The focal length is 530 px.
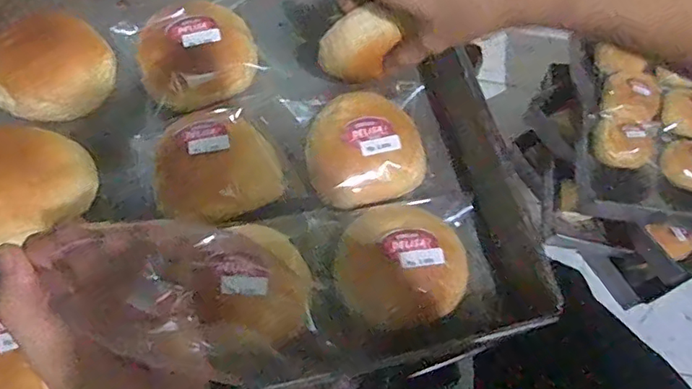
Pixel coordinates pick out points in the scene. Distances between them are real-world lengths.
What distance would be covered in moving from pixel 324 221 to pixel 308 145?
0.220 ft

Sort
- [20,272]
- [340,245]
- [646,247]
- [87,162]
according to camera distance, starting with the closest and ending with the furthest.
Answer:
[20,272] → [340,245] → [87,162] → [646,247]

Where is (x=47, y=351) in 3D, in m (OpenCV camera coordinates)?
(-0.134, 0.071, 0.238)

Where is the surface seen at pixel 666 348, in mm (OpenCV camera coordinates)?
(588, 284, 963)

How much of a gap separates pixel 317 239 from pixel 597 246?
74.9 centimetres

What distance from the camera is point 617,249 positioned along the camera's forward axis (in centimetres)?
93.5

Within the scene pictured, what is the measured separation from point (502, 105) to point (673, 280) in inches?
20.39

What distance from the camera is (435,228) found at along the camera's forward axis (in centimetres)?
36.9

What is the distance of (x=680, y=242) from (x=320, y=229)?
76.3 cm

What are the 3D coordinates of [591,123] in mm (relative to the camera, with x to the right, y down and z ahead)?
(421, -122, 914)

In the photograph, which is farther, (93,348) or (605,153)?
(605,153)

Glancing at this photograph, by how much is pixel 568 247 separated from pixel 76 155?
856 mm

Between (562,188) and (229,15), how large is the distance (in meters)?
0.739

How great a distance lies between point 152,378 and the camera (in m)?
0.277

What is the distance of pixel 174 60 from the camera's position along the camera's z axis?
0.424 meters

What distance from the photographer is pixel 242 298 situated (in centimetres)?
33.8

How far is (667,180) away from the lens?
894 millimetres

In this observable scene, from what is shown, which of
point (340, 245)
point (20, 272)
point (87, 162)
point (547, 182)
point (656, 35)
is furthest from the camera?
point (547, 182)

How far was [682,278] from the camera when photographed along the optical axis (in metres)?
0.865

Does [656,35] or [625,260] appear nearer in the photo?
[656,35]

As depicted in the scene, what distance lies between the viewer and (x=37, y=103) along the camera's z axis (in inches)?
16.76

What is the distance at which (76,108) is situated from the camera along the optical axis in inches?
16.96

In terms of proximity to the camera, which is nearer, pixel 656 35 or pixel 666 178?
pixel 656 35
